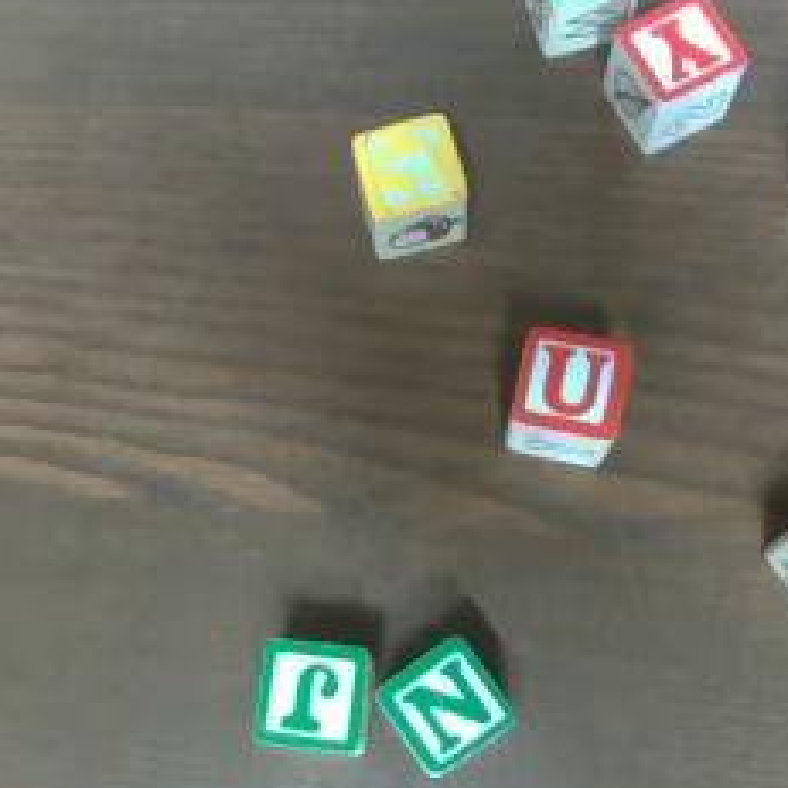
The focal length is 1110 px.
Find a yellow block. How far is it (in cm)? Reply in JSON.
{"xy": [407, 151], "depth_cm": 34.3}
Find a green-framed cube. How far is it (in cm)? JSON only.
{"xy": [588, 18], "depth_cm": 35.8}
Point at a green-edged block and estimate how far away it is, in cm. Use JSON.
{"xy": [445, 701], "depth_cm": 30.9}
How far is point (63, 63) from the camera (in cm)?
40.4
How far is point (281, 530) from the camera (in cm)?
35.6
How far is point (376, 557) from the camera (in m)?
0.350
